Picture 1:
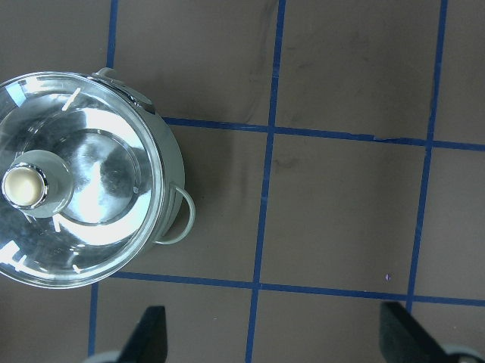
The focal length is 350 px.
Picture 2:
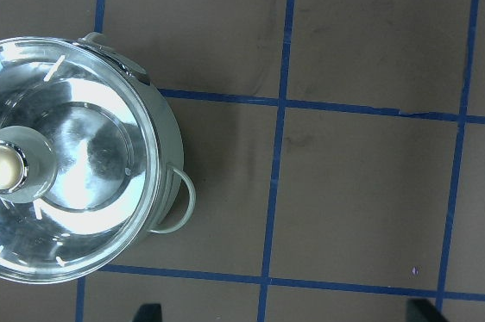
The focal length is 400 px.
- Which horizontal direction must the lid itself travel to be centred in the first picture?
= right
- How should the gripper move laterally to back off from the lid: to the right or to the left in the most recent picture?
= right
